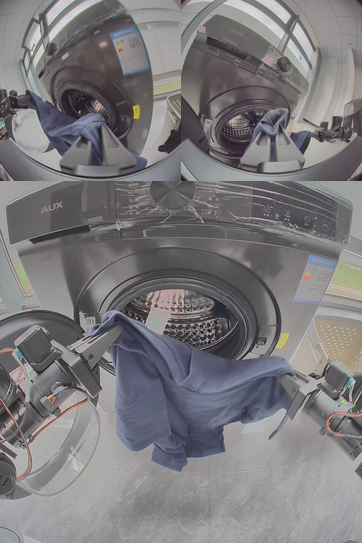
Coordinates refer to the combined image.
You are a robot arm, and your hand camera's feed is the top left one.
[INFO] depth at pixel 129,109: 17.6 centimetres
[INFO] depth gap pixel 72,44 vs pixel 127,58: 4.3 centimetres
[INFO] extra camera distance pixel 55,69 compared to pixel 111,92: 7.0 centimetres
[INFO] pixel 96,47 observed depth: 14.7 centimetres
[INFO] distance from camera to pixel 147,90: 12.8 centimetres
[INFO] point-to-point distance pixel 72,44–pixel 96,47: 7.9 centimetres
